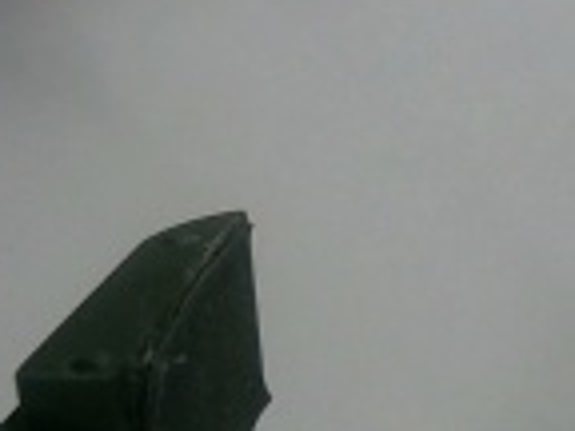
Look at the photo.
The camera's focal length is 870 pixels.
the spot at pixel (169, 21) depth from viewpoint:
12.7 in.
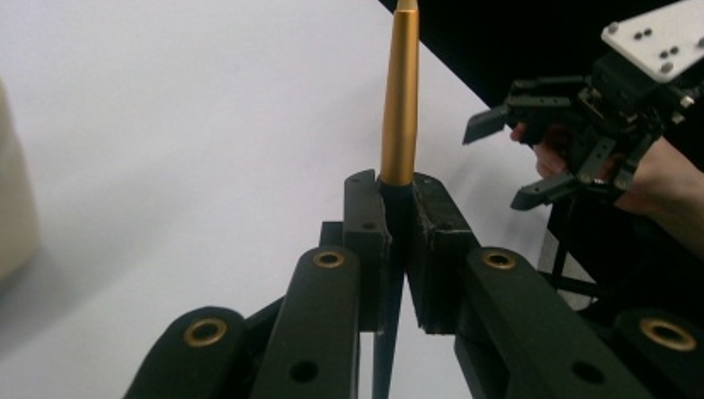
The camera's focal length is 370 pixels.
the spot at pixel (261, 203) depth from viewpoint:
10.1 in.
